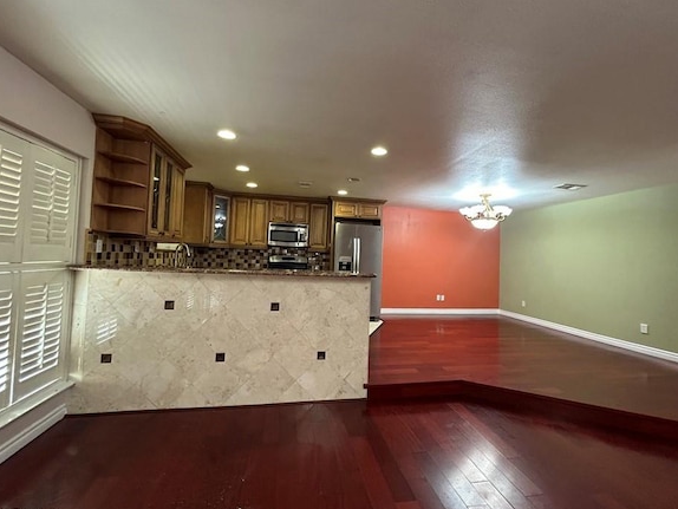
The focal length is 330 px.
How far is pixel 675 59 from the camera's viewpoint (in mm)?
1598

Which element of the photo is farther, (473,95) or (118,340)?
(118,340)

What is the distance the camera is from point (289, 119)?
2546 mm

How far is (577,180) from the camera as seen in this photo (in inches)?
154

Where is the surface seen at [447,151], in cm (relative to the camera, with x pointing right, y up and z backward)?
(103, 98, -307)

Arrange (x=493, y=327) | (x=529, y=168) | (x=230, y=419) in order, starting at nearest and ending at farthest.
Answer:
1. (x=230, y=419)
2. (x=529, y=168)
3. (x=493, y=327)

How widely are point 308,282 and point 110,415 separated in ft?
5.99

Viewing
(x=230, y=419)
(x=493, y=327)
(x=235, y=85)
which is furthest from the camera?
(x=493, y=327)

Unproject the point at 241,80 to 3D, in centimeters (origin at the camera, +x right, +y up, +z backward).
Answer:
(-60, 107, -198)

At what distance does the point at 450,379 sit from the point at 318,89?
9.04 ft

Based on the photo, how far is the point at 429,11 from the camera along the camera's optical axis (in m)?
1.35

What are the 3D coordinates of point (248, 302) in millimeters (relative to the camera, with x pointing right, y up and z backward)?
(-769, -409, -2832)

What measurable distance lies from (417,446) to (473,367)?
1.52 metres

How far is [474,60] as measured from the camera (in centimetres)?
168

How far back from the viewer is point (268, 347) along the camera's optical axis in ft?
9.36

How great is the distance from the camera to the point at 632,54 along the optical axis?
5.16 ft

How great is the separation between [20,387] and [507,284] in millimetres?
7224

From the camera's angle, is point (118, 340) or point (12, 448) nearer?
point (12, 448)

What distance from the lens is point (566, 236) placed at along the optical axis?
17.8 feet

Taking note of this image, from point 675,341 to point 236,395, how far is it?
16.5 ft

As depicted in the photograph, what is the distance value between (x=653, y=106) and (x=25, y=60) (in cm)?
387

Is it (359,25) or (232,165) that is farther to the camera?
(232,165)

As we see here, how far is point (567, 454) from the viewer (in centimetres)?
221
